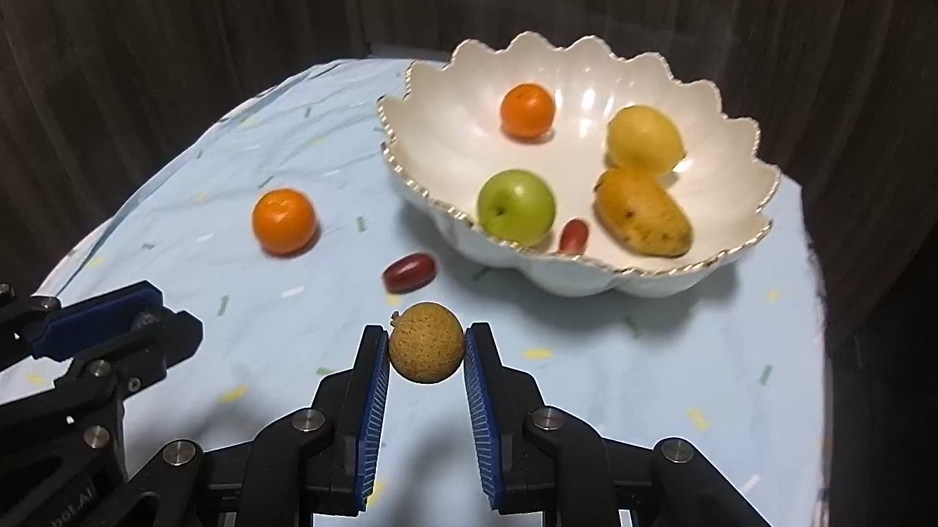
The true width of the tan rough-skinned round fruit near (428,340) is 2 cm.
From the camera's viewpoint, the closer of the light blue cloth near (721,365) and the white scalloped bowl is the light blue cloth.
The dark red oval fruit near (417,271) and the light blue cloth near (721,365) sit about 19 cm from each other.
